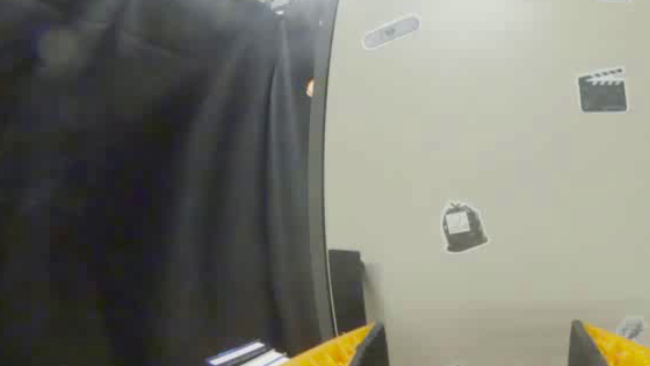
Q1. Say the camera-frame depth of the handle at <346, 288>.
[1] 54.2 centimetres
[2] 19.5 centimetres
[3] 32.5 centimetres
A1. [3]

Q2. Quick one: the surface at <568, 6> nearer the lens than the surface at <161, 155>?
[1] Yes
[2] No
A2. [1]

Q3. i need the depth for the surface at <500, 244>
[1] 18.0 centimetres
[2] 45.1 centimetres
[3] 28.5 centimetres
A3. [3]

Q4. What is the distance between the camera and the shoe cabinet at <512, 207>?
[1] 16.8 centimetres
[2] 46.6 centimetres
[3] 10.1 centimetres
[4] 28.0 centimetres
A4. [4]

